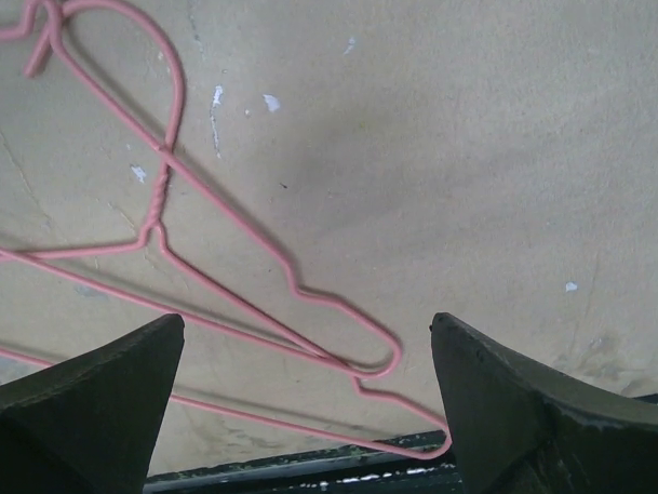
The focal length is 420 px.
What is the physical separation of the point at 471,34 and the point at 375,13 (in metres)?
0.035

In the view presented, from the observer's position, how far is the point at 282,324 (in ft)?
0.773

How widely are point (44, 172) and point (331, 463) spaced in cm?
26.7

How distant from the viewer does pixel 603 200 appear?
17.8 cm

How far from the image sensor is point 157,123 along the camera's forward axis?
0.177 meters

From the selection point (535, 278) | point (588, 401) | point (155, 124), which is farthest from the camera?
point (535, 278)

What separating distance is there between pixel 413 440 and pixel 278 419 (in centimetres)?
9.4

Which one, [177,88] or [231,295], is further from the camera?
[231,295]

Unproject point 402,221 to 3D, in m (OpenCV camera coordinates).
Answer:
(0.033, -0.012, 0.192)

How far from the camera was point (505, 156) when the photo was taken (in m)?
0.171

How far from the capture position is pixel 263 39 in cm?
15.5

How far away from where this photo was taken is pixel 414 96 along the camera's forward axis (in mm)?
162

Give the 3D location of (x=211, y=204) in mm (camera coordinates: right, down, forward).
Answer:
(-55, -20, 197)

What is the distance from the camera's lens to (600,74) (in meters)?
0.151

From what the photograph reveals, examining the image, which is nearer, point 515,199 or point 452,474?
point 515,199

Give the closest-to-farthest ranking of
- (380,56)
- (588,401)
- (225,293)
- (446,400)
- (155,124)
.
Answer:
(588,401) → (446,400) → (380,56) → (155,124) → (225,293)

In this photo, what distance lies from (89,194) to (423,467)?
280 mm

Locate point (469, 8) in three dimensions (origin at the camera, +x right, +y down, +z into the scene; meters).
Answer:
(0.048, -0.082, 0.144)

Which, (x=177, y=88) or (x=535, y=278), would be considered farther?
(x=535, y=278)

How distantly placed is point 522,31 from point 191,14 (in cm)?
11.8

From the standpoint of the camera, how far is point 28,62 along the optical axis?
0.167 meters

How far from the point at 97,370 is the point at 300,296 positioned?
0.135m

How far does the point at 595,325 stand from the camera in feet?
0.708
